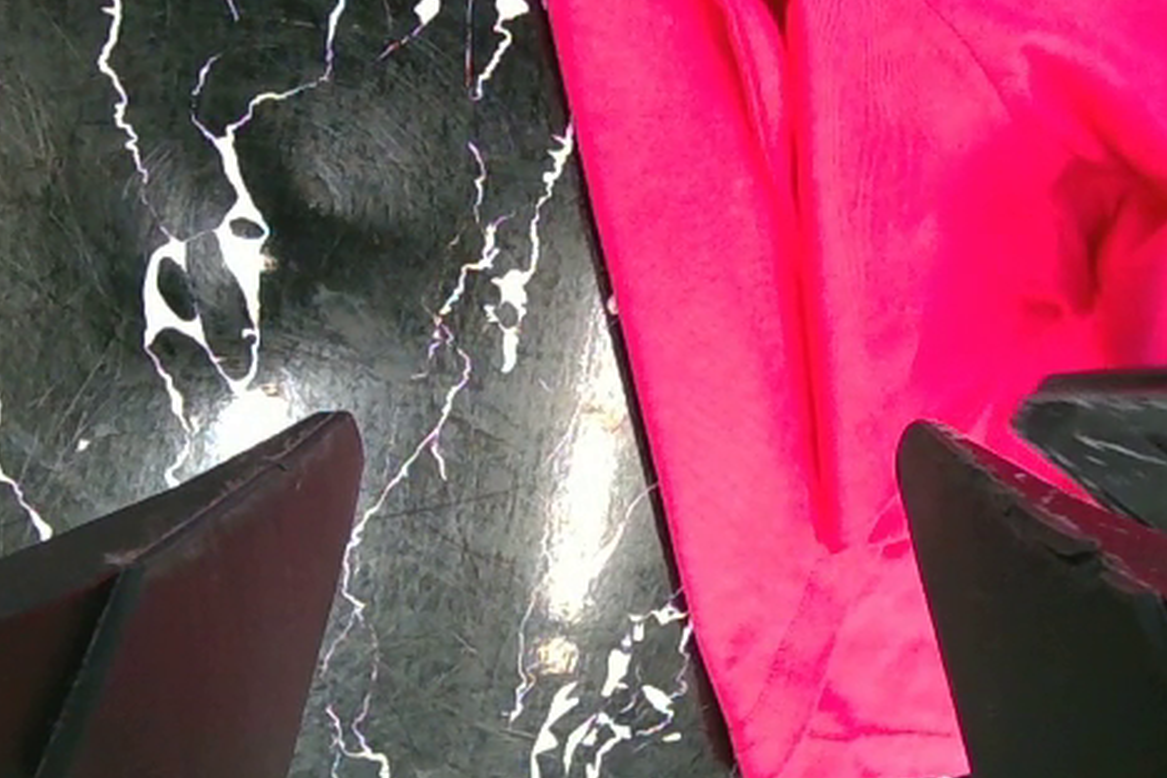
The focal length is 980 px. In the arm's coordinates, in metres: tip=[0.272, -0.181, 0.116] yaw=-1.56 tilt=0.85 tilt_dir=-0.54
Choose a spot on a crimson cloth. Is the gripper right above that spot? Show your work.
Crimson cloth: at (923, 158)
Going straight down, the gripper lands at: (412, 335)
Offset right in the picture ≈ 0.147 m
Offset up in the picture ≈ 0.044 m
Picture right, in the arm's axes = (cos(yaw), sin(yaw)) = (cos(-1.56), sin(-1.56)) = (0.011, -1.000)
Picture up, in the arm's axes = (-sin(yaw), cos(yaw)) = (1.000, 0.011)
Move = offset right · picture right + offset up · picture up = 0.147 · (0.011, -1.000) + 0.044 · (1.000, 0.011) = (0.046, -0.147) m
Goal = tip + move = (0.272, -0.181) + (0.046, -0.147) = (0.318, -0.328) m
Distance to move = √(0.046² + (-0.147)²) = 0.154 m
Lined up (within 0.02 m)? 0.154 ≥ 0.02, so no
